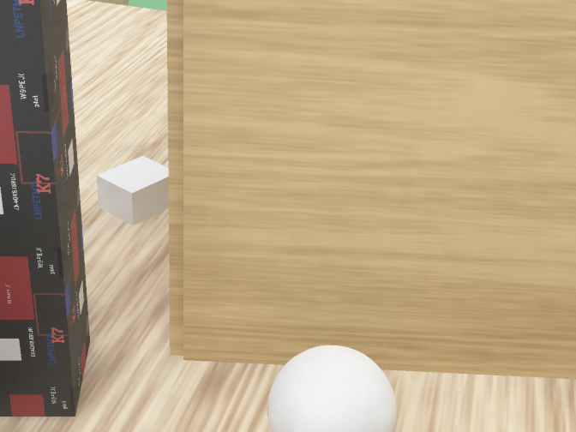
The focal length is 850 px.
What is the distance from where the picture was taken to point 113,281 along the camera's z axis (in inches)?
19.58

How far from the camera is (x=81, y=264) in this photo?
0.410 m

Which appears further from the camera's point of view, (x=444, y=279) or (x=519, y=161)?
(x=444, y=279)

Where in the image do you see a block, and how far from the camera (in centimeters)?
(134, 190), 54.3 centimeters

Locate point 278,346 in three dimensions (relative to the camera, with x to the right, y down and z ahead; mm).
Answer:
(-5, 67, 437)

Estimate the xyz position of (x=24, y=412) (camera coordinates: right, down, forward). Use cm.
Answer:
(-12.4, 9.3, 39.5)

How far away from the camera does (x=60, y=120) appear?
0.345 m

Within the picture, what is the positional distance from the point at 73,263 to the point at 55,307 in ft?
0.087

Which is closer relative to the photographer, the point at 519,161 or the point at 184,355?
the point at 519,161

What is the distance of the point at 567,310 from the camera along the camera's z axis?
0.426 meters

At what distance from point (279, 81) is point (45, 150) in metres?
0.103

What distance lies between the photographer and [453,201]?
394 millimetres

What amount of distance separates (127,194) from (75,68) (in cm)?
29.2

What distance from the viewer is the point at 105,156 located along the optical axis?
2.089ft

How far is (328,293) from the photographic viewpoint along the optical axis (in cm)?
42.0

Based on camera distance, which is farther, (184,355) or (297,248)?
(184,355)

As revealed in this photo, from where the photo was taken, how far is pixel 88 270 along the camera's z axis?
1.658 feet

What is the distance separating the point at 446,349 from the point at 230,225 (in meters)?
0.132
